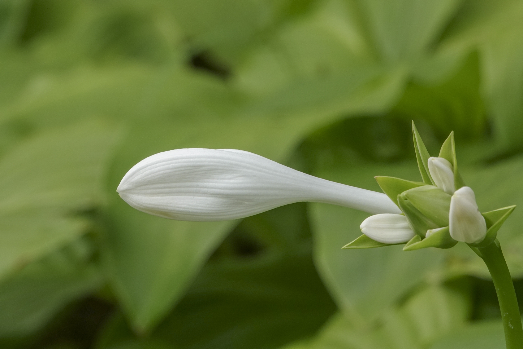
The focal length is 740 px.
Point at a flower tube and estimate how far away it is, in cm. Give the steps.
Location: (231, 186)
Edges: (121, 181), (395, 204)
Size in the image = sqrt((395 - 121)^2 + (204 - 181)^2) = 275 px
Actual size ≈ 9.0 cm
Distance from the camera = focal length * actual size / size in the image = 740 * 9.0 / 275 = 24.2 cm
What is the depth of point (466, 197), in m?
0.223
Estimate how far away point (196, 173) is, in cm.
23.8
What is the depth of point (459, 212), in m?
0.222
